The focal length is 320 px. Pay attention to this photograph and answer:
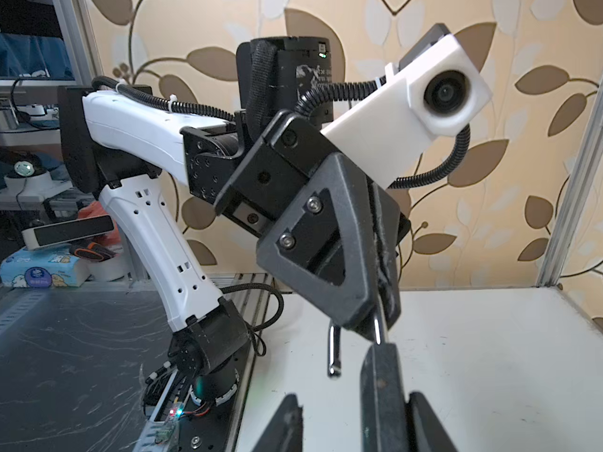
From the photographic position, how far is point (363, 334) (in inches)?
4.05

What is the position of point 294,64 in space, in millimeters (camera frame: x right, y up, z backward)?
(-3, 106, -228)

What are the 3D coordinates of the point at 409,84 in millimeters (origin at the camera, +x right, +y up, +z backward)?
(51, 63, -145)

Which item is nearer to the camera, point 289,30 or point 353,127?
point 353,127

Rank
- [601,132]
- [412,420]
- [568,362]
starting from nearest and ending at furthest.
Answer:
[412,420], [568,362], [601,132]

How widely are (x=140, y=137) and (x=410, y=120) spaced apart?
286mm

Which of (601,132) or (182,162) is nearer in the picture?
(182,162)

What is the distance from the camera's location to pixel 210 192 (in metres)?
0.288

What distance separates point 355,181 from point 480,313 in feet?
2.161

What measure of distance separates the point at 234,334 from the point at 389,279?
1.330ft

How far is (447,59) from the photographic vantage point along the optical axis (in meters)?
0.135

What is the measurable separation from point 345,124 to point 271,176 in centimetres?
4.8

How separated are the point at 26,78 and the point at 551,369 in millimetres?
1123

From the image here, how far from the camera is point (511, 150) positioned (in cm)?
65.7

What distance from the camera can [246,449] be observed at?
1.486ft

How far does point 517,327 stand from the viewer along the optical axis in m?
0.605

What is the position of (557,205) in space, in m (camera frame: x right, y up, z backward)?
(0.639, 0.049, -0.700)

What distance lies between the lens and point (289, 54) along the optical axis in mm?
227

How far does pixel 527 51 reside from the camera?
57.8 centimetres

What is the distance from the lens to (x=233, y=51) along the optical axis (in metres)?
0.630

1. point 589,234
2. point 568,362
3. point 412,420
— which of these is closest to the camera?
point 412,420

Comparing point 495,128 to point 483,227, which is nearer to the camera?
point 495,128

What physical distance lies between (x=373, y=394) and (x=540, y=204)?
2.786 feet
